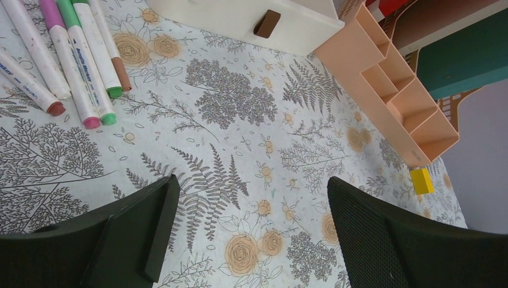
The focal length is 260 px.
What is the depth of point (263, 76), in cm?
36.4
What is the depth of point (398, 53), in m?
0.446
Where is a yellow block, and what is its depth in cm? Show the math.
Location: (420, 176)
Edge pixels: (418, 169), (425, 193)
Size in pixels = √((425 − 418)² + (193 − 169)²) = 25 px
Real size ≈ 4.8 cm
Distance from the camera = focal length × real size / size in pixels = 260 × 4.8 / 25 = 49.9 cm
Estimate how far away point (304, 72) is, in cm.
42.2
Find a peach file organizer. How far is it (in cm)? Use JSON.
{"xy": [359, 54], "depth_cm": 42.1}
